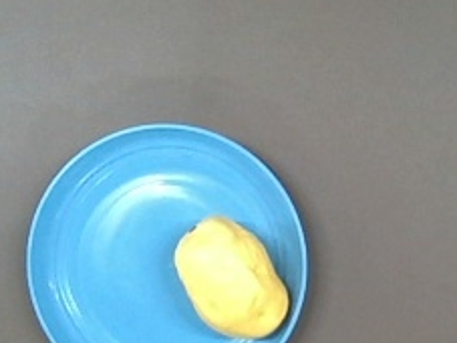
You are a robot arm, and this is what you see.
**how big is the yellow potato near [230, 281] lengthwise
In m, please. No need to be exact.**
0.09 m.

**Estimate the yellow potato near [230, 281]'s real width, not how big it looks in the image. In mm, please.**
59 mm.

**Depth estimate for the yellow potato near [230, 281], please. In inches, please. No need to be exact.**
21 in.

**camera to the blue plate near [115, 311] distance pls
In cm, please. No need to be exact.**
57 cm.

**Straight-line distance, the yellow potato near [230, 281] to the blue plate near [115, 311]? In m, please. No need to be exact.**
0.10 m.

